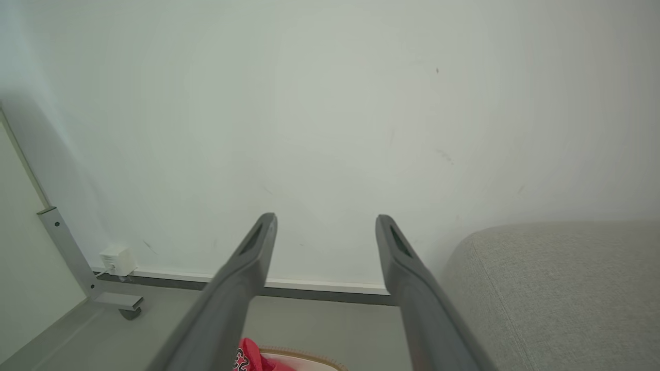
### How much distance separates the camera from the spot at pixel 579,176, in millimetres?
around 485 millimetres

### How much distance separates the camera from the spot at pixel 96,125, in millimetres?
around 681 millimetres

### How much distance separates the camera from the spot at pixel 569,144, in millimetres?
around 466 millimetres

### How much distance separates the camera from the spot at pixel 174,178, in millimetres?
around 698 millimetres

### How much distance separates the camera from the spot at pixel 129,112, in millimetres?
around 640 millimetres

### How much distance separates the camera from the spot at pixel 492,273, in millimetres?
around 352 millimetres

